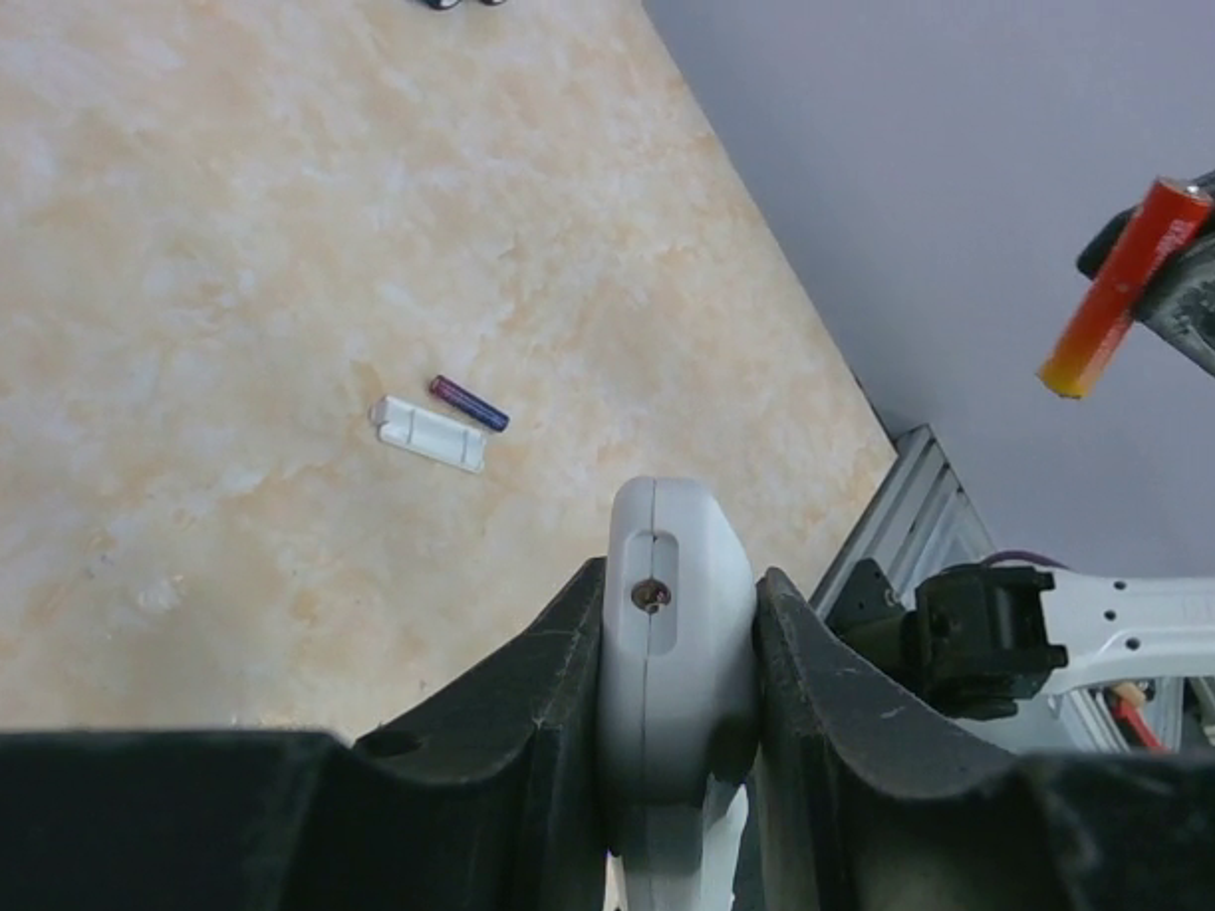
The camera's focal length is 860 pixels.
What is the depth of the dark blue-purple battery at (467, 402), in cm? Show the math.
Physical span ≈ 4.5 cm
Edge pixels: (431, 382), (507, 426)
Span in the image = √((507 − 431)² + (426 − 382)²) = 88 px
Distance from the camera = focal length × physical span ÷ span in the image = 860 × 4.5 ÷ 88 = 44.0 cm
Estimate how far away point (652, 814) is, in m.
0.106
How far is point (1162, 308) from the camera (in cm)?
15.8
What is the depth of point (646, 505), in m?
0.120
